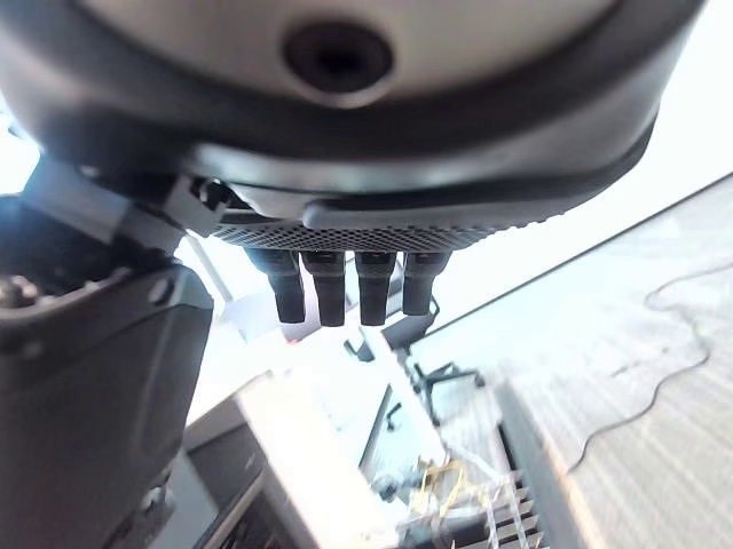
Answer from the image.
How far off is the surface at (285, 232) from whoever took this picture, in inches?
3.4 in

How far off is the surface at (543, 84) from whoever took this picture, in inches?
1.8 in

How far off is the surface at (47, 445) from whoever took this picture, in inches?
1.8 in

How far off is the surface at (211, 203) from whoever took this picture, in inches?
2.5 in

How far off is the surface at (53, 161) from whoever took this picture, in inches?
1.9 in

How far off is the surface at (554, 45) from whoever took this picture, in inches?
1.7 in

